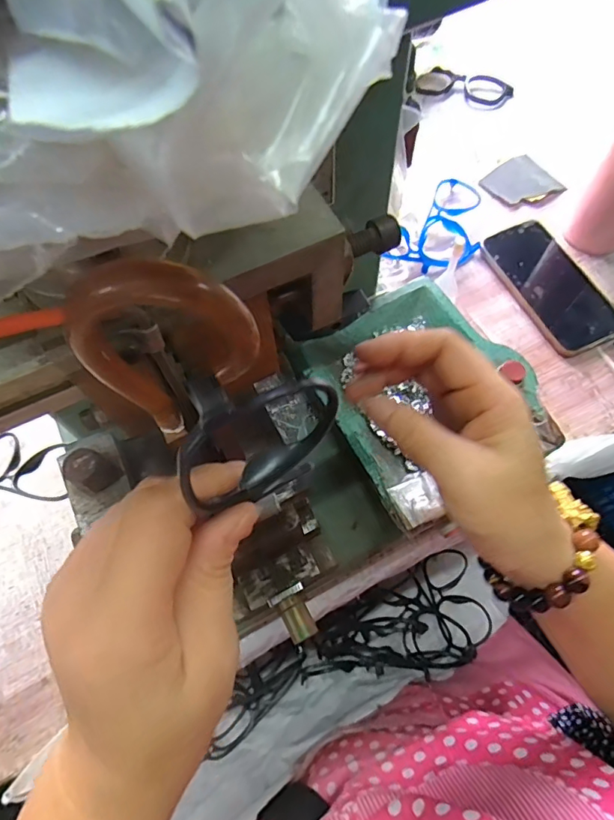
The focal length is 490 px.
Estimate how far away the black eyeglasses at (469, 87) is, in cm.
64.8
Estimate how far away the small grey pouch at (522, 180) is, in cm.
57.4
